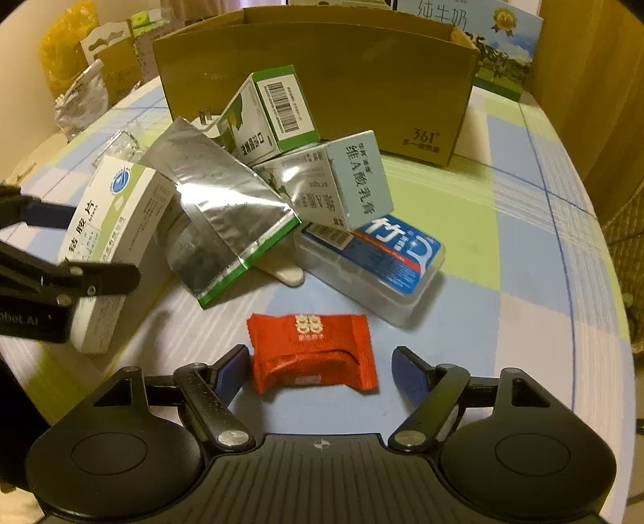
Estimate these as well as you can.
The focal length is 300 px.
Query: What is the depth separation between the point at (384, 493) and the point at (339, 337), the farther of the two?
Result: 0.11 m.
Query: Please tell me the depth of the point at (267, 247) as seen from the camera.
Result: 0.18 m.
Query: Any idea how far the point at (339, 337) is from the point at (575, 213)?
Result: Straight line: 0.32 m.
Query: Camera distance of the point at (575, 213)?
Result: 0.25 m.
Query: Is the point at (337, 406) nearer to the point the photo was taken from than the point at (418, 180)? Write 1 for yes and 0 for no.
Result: 1
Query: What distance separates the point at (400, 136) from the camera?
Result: Depth: 0.26 m.
